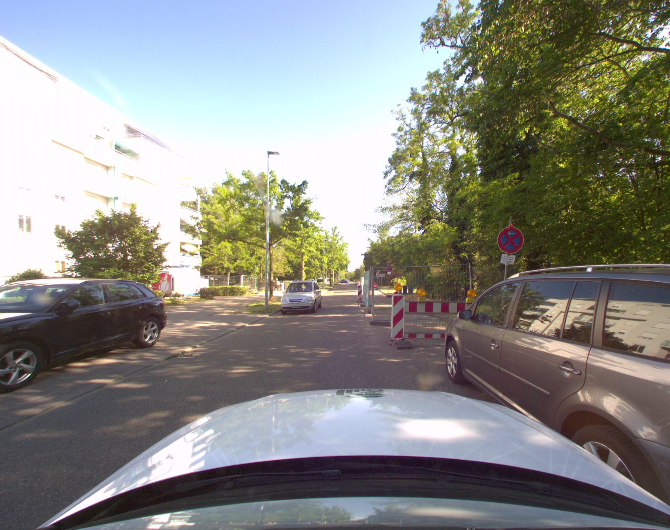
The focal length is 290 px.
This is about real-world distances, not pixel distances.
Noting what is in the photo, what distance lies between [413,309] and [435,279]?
8250 mm

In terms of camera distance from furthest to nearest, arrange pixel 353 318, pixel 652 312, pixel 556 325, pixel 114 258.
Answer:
pixel 114 258, pixel 353 318, pixel 556 325, pixel 652 312

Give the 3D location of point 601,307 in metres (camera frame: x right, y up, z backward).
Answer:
(1.82, -0.29, -1.85)

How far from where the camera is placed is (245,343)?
24.8 feet

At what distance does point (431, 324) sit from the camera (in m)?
9.80

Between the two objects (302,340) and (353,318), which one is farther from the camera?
(353,318)

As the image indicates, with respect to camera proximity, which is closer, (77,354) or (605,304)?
(605,304)

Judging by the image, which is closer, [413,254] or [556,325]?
[556,325]

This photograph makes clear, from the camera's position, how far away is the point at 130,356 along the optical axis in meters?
6.33

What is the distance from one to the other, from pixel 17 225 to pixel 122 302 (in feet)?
70.3

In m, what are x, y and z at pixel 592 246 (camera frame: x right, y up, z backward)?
(5.82, 0.42, -6.21)

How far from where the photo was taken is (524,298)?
2629mm

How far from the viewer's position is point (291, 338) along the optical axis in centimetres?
785

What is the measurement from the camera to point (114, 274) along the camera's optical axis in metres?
15.0

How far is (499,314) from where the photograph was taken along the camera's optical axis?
9.97 ft

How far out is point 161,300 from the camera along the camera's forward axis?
7567mm

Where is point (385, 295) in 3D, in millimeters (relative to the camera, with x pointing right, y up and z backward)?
(5092, -3037, -28626)

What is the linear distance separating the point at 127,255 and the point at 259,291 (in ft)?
62.5

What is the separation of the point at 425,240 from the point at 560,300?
51.0 feet

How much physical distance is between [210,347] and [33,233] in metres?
22.8

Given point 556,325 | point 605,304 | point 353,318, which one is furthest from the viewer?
point 353,318

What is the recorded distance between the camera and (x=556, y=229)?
6446mm

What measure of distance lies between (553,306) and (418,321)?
8.64 meters
